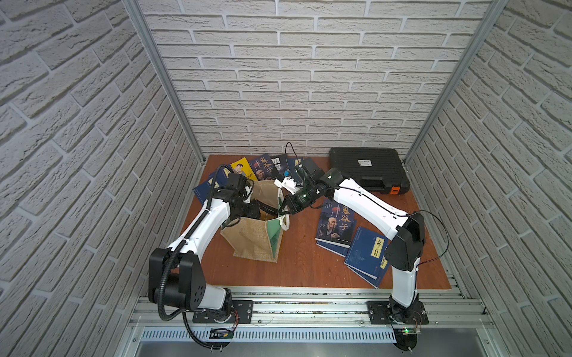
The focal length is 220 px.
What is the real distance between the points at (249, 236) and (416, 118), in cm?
96.4
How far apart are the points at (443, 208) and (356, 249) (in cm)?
45.3
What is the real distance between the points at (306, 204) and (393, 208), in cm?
26.4
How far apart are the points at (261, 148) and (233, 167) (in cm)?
19.3
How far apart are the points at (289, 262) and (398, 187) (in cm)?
62.2
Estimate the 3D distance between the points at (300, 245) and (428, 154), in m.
0.788
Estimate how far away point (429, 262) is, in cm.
53.9
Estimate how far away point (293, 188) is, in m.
0.725
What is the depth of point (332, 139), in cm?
117.1
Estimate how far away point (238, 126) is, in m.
1.110
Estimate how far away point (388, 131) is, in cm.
112.9
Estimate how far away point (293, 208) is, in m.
0.676
